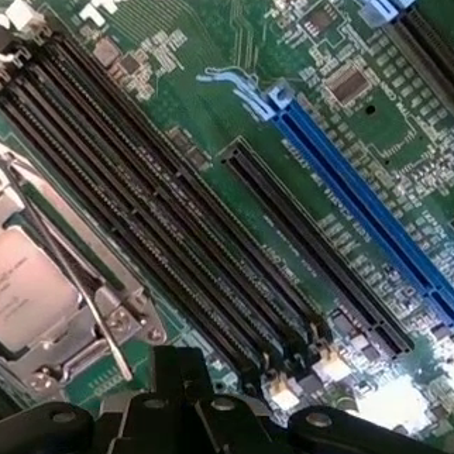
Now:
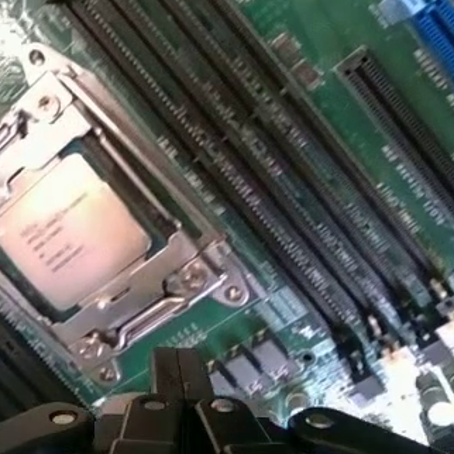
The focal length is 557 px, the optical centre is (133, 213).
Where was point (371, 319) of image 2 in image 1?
[265, 354]
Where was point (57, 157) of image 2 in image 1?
[1, 227]
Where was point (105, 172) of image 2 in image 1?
[40, 239]
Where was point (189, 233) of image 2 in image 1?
[113, 287]
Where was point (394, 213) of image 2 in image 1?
[277, 268]
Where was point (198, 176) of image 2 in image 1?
[117, 241]
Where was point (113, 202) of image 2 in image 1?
[48, 263]
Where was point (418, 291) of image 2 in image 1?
[302, 331]
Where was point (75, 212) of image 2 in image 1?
[19, 272]
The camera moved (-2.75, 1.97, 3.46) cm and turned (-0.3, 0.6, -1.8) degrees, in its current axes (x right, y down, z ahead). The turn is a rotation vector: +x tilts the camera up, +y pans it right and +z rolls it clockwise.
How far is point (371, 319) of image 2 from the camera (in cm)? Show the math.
In image 1: (265, 354)
Lens distortion: small
Corrected for the turn = (265, 354) rotated by (0.3, -0.6, 1.8) degrees = (254, 355)
Shift in x = 254 − 371 = -117 px
Pixels from centre = 254 − 133 = 121 px
Depth = (focal length × move right − pixels from centre × move ahead) ÷ shift = (557 × (-2.75) − 121 × 3.46) ÷ (-117) = (-1531.75 − 418.66) ÷ (-117) = -1950.41 ÷ (-117) = 16.7 cm
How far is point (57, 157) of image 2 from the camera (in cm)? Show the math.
In image 1: (1, 227)
Lens distortion: small
Corrected for the turn = (1, 227) rotated by (0.3, -0.6, 1.8) degrees = (-5, 220)
Shift in y = 220 − 157 = 63 px
Pixels from centre = 220 − 213 = 7 px
Depth = (focal length × move down − pixels from centre × move ahead) ÷ shift = (557 × 1.97 − 7 × 3.46) ÷ 63 = (1097.29 − 24.22) ÷ 63 = 1073.07 ÷ 63 = 17.0 cm
